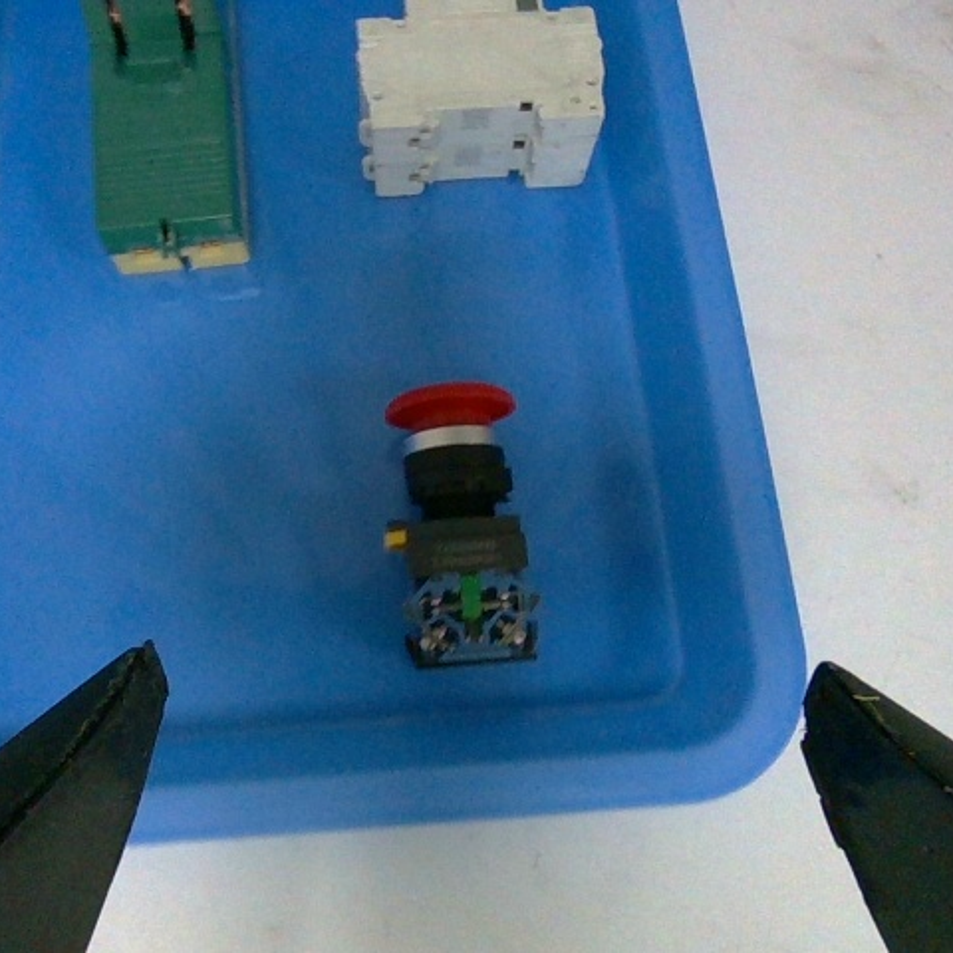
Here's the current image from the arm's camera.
### How far would the fingers have to move in a straight line to touch the white terminal block at x=477, y=88 in metres? Digits only.
0.203

### Is the blue tray at x=90, y=461 to your left, gripper-wise? Answer yes or no.
Yes

### What's the approach-axis offset to the blue tray at x=90, y=461 from the fingertips in metres? Digits only.
0.144

